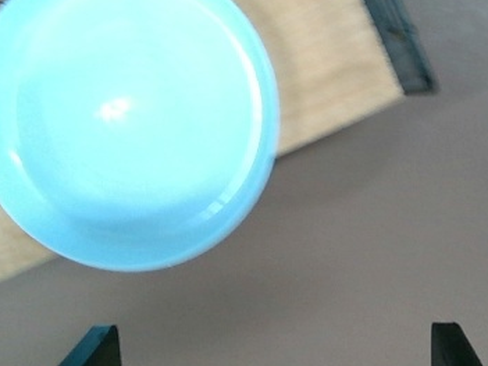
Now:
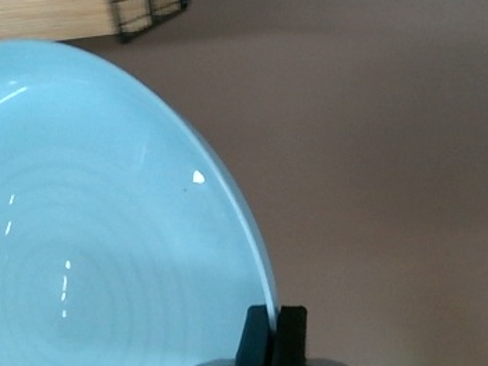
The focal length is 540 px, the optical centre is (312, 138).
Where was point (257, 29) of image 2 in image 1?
[465, 95]
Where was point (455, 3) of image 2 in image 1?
out of view
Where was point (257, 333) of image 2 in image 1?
on the gripper
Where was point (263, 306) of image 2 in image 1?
on the gripper
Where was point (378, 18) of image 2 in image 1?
out of view
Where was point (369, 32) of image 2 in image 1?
out of view
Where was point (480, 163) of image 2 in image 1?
out of view
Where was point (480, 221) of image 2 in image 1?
out of view
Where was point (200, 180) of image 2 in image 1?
moved
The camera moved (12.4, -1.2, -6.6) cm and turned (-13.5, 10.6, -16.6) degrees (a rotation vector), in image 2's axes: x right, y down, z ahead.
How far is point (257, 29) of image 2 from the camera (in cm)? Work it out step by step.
Same point in image 1: (465, 95)
Lens distortion: small
With the camera's turn undone = (465, 95) rotated by (13.5, -10.6, 16.6) degrees = (390, 0)
Disparity in x = 390 − 257 = 133 px
Pixels from centre = 390 − 312 = 78 px
Depth = (focal length × move right − pixels from centre × move ahead) ÷ disparity = (540 × 12.4 − 78 × (-6.6)) ÷ 133 = (6696 − (-514.8)) ÷ 133 = 7210.8 ÷ 133 = 54.2 cm
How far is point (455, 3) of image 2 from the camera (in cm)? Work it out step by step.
Same point in image 1: out of view, so can't triangulate
Depth by eye ≈ 54.4 cm
